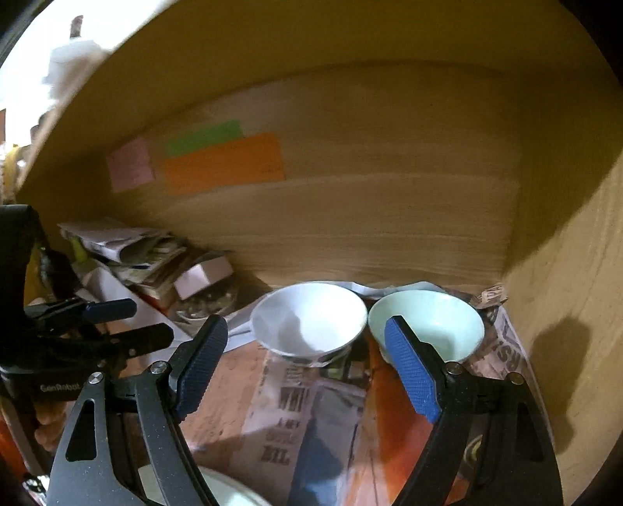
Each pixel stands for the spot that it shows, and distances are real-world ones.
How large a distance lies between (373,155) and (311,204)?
10.2 centimetres

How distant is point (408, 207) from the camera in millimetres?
274

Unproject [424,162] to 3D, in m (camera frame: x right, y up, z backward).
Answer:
(0.139, 0.111, -0.240)

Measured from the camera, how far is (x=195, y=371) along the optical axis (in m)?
0.075

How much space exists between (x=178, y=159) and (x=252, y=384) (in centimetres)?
33.7

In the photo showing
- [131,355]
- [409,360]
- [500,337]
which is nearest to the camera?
[409,360]

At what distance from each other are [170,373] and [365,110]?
28.4cm

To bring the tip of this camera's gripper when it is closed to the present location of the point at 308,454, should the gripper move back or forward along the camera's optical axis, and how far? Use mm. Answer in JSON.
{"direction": "forward", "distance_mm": 48}

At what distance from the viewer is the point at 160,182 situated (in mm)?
340

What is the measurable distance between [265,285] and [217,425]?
0.770ft

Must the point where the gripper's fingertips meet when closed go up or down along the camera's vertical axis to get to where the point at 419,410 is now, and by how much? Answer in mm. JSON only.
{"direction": "down", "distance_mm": 18}

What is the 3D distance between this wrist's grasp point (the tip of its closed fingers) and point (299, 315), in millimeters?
226

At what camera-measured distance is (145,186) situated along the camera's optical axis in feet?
1.153

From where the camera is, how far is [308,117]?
247 mm

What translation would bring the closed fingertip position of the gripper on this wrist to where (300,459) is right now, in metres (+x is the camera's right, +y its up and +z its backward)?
(-0.006, -0.160, -0.043)

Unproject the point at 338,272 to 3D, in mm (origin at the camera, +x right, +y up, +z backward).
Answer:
(49, -21, -348)

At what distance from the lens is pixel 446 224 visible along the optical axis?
270mm

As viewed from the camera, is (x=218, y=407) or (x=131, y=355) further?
(x=218, y=407)

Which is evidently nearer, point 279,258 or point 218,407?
point 218,407

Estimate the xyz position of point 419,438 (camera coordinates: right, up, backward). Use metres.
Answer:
(0.114, -0.180, -0.168)

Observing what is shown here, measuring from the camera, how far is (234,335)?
32.9cm

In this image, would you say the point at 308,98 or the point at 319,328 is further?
the point at 319,328

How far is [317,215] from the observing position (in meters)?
0.311

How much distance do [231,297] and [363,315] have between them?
7.65 inches

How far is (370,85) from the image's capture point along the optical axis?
209 mm

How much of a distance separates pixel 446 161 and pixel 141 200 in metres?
0.494

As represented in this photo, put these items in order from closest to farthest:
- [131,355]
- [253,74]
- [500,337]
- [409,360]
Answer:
[409,360] < [131,355] < [253,74] < [500,337]
